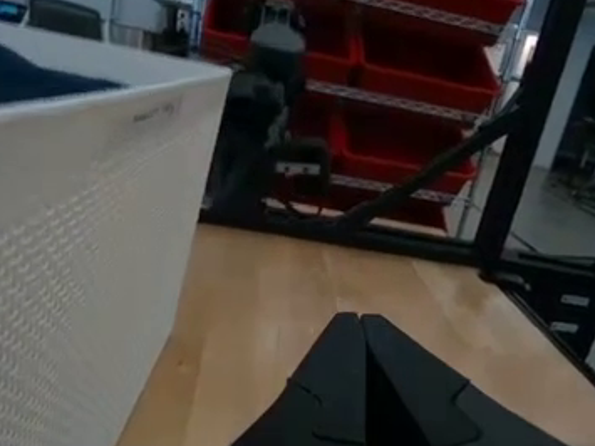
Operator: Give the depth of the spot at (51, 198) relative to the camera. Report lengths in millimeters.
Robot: about 146 mm
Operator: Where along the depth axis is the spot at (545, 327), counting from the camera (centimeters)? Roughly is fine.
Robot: about 62 cm
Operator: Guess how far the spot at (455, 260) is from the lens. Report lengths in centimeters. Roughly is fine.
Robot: about 77 cm
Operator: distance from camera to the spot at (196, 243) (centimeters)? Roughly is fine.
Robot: about 64 cm
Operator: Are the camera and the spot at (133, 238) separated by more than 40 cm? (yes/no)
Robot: no
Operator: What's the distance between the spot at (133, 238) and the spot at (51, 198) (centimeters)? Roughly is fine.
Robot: about 9 cm
